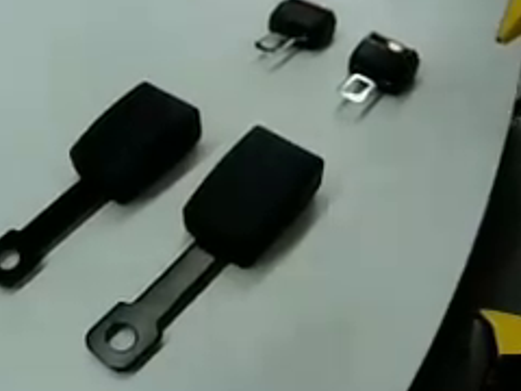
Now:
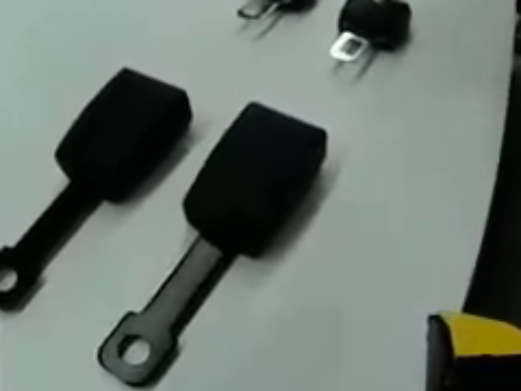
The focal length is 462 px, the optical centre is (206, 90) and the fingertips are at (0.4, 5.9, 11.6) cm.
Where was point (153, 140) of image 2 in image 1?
[162, 150]
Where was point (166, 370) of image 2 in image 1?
[148, 359]
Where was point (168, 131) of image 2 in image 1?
[177, 144]
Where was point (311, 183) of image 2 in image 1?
[305, 205]
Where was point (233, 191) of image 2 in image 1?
[231, 204]
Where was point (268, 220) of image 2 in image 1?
[261, 234]
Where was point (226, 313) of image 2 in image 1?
[213, 314]
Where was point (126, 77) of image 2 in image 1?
[145, 90]
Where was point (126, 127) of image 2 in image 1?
[139, 135]
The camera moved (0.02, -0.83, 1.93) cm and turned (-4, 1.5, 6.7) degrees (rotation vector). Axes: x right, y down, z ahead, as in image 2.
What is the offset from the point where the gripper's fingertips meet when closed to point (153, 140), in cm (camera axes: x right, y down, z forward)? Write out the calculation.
In image 1: (162, 150)
Lens distortion: small
With the camera's turn undone = (162, 150) rotated by (4, -1.5, -6.7) degrees = (156, 123)
Parallax in y = 123 - 140 = -17 px
Pixels from centre = 123 - 90 = 33 px
Depth = (focal length * move down - pixels from centre * move ahead) / parallax = (462 * (-0.83) - 33 * 1.93) / (-17) = (-383.46 - 63.69) / (-17) = -447.15 / (-17) = 26.3 cm
Right of the camera = (x - centre x) * depth / focal length = (153 - 206) * 26.3 / 462 = -3.0 cm
Down from the camera = (y - centre y) * depth / focal length = (140 - 90) * 26.3 / 462 = 2.8 cm
From the fingertips = (right, down, depth) - fingertips = (-3.0, 2.8, 26.3) - (0.4, 5.9, 11.6) = (-3.4, -3.1, 14.7) cm
Between the fingers? no
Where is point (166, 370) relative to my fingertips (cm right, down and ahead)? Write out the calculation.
In image 1: (148, 359)
Lens distortion: large, but it has little effect on this depth
With the camera's turn undone = (148, 359) rotated by (4, -1.5, -6.7) degrees = (167, 324)
Parallax in y = 324 - 370 = -46 px
Pixels from centre = 324 - 90 = 234 px
Depth = (focal length * move down - pixels from centre * move ahead) / parallax = (462 * (-0.83) - 234 * 1.93) / (-46) = (-383.46 - 451.62) / (-46) = -835.08 / (-46) = 18.2 cm
Right of the camera: about -1.8 cm
Down from the camera: about 12.7 cm
From the fingertips = (right, down, depth) - fingertips = (-1.8, 12.7, 18.2) - (0.4, 5.9, 11.6) = (-2.2, 6.8, 6.6) cm
Between the fingers? no
